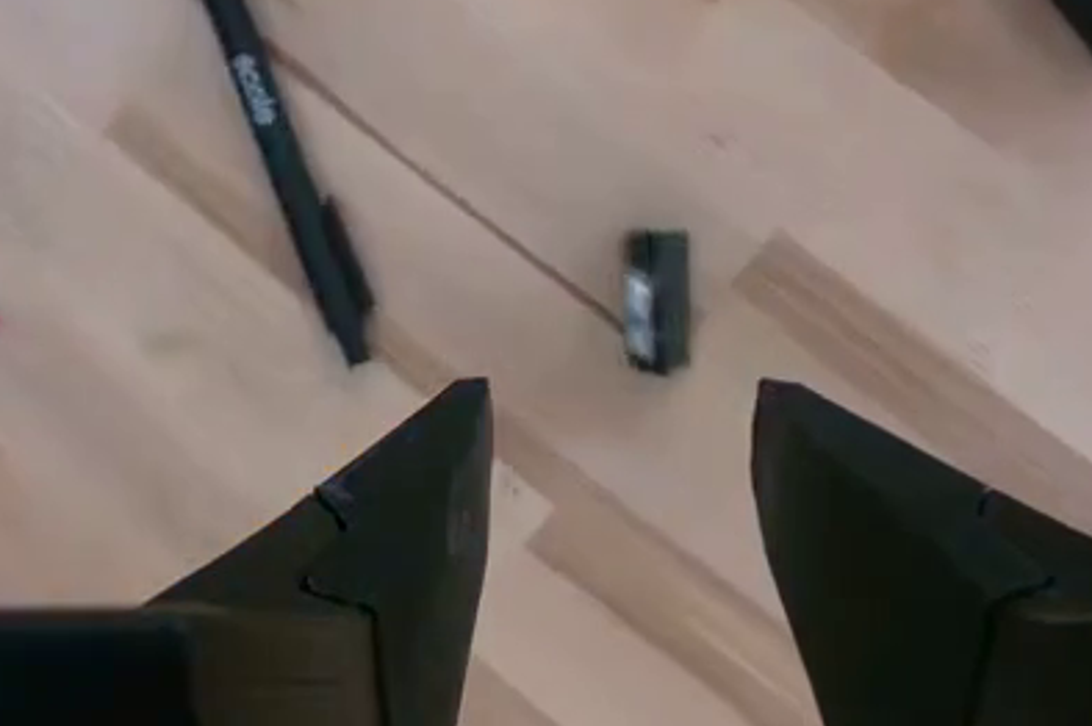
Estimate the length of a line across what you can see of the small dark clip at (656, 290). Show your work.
Real span ≈ 3.4 cm
Opposite edges: (656, 231), (656, 372)
Span in pixels = 372 − 231 = 141 px
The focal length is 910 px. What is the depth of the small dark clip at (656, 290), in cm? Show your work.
Distance from the camera = focal length × real span / span in pixels = 910 × 3.4 / 141 = 21.9 cm
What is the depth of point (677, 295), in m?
0.216
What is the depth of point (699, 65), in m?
0.217
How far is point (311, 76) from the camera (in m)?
0.231
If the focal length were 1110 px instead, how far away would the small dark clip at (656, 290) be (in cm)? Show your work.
Distance from the camera = focal length × real span / span in pixels = 1110 × 3.4 / 141 = 26.8 cm
